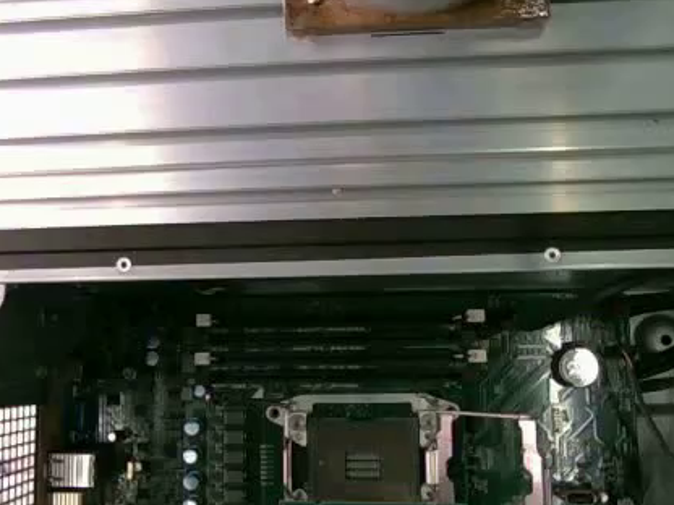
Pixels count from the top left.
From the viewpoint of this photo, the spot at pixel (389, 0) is 38.3 cm away.
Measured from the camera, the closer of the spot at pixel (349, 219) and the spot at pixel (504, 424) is the spot at pixel (349, 219).
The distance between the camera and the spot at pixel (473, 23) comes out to 39.4 cm.
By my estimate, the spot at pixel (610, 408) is 34.2 cm from the camera.
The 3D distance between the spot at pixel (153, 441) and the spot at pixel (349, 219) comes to 20.4 cm.
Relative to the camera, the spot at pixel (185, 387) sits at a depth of 34.5 cm.
